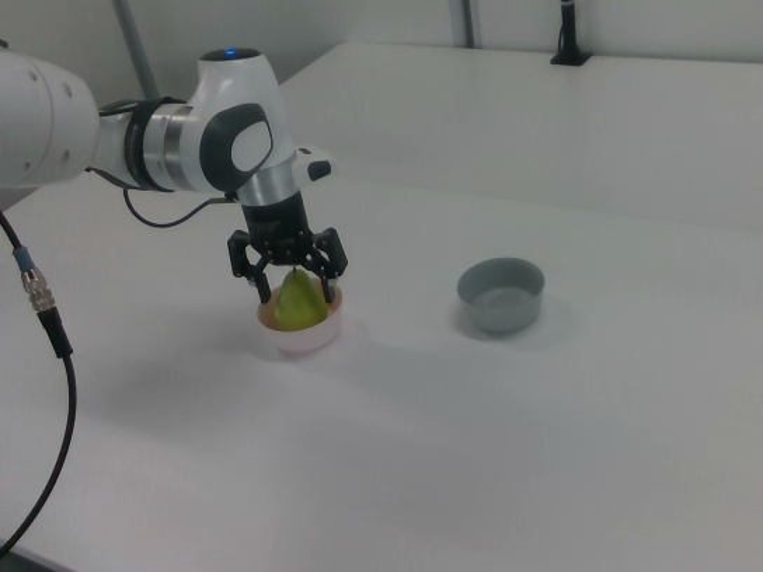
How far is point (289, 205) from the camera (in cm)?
104.7
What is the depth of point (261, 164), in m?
0.998
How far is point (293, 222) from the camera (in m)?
1.058
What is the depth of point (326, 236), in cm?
107.6
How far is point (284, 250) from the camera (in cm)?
108.5
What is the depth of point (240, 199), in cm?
102.9
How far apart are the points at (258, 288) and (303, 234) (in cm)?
11.6
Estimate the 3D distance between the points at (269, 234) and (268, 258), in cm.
5.5
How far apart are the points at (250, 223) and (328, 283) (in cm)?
13.4
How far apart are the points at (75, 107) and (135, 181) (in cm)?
25.3
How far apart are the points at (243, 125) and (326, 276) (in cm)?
26.3
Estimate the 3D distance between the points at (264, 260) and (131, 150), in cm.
24.4
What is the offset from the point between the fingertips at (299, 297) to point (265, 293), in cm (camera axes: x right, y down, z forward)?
-4.6, -0.6, 0.1
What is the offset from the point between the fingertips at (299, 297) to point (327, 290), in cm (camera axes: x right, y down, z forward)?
4.2, -1.1, -3.0
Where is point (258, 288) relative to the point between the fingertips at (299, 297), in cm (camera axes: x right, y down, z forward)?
-5.2, -1.4, -1.1
